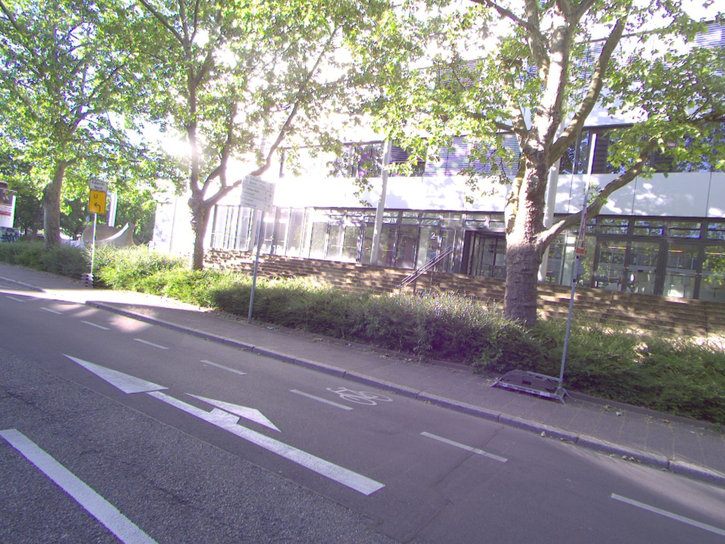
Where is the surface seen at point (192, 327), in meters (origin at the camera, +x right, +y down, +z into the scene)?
(-3.81, 1.20, 10.25)

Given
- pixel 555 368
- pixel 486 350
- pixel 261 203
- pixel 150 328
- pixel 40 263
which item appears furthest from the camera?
pixel 40 263

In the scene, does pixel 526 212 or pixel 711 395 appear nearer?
pixel 711 395

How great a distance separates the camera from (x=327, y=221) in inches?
1083

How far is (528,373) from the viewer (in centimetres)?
724

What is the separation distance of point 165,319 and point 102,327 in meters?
1.87

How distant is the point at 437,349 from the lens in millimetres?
9173

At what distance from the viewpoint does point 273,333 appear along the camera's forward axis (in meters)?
10.5

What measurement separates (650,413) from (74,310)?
1203 centimetres

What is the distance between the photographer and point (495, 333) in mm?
8133

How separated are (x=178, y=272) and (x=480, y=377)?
10525 millimetres

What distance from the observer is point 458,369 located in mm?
8352

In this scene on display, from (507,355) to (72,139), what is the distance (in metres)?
19.7

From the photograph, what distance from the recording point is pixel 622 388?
695 centimetres

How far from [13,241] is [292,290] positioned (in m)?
19.7

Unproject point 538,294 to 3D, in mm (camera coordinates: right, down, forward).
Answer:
(3454, 426, 8600)

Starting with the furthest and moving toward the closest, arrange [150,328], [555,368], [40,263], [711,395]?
[40,263]
[150,328]
[555,368]
[711,395]

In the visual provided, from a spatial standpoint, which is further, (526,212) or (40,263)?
(40,263)

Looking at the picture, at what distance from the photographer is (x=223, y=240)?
32.8m

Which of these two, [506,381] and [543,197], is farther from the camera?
[543,197]

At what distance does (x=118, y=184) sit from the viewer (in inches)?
847

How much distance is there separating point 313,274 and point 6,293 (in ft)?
35.5

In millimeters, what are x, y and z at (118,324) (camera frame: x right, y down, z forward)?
(-5145, 1084, 9701)
